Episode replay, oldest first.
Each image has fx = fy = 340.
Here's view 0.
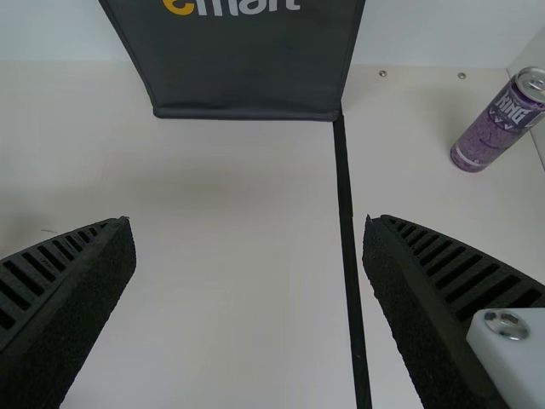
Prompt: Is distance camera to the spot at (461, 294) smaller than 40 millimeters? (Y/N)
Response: N

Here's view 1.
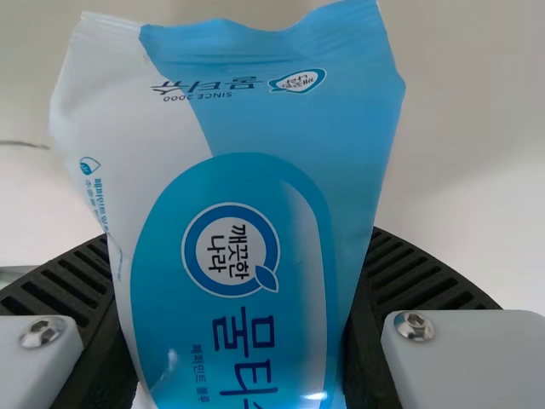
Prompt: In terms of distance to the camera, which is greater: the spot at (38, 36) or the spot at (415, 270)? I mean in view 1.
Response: the spot at (38, 36)

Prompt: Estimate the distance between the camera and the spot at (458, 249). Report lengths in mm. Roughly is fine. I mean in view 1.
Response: approx. 139 millimeters

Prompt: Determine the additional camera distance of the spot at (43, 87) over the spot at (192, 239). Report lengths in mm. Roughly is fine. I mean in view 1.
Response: approx. 53 millimeters

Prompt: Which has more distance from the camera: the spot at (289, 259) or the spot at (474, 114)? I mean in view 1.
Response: the spot at (474, 114)

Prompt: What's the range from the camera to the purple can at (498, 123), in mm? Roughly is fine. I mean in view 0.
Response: approx. 408 millimeters

